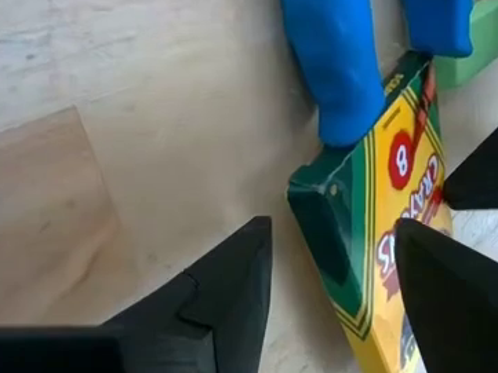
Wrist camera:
[request] Please report the left/right offset of the green eraser block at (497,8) from the gripper. Answer in mm.
[reply] 67 right
[request] Please report the left/right offset of the yellow-and-green Crayola box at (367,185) from the gripper. Answer in mm.
[reply] 10 right
[request] Going 40 mm along the direction the fingers point: short of the green eraser block still? Reply YES or NO.
[reply] YES
[request] How much more must the gripper move forward for its fingers to be level with the yellow-and-green Crayola box (mm)?
[reply] 17
[request] In the end effector frame, what up/down move lines me up with the green eraser block (mm)?
[reply] 51 up
